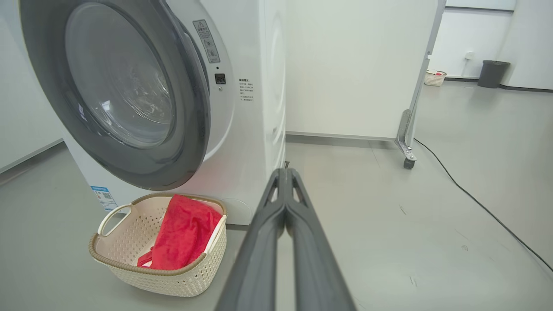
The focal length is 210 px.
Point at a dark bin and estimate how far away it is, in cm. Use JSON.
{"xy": [492, 74], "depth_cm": 224.6}
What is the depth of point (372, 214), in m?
0.73
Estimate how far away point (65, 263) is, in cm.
56.1
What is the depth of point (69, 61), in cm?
44.5
